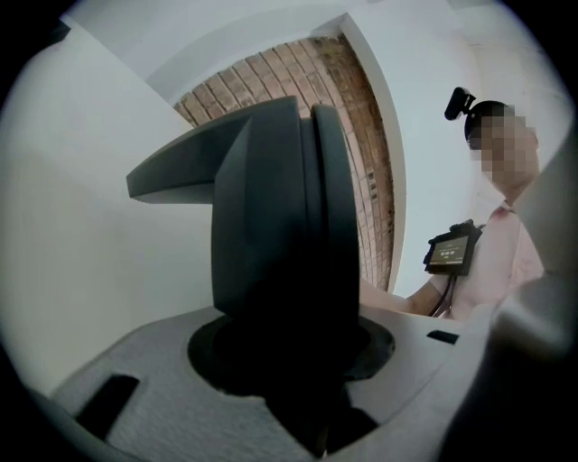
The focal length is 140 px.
When the spot at pixel (382, 124) and the spot at pixel (287, 193) are compared by camera distance, the farther is the spot at pixel (382, 124).
Between the spot at pixel (296, 142) and the spot at pixel (408, 189), the one that comes first in depth is the spot at pixel (296, 142).
Weighing the spot at pixel (308, 135) against the spot at pixel (385, 145) for camera distance, the nearer is the spot at pixel (308, 135).
The direct distance between the spot at pixel (287, 193) and the spot at pixel (408, 189) works out to 81.4 centimeters.
The spot at pixel (285, 193) appears at a camera distance of 7.7 centimeters.
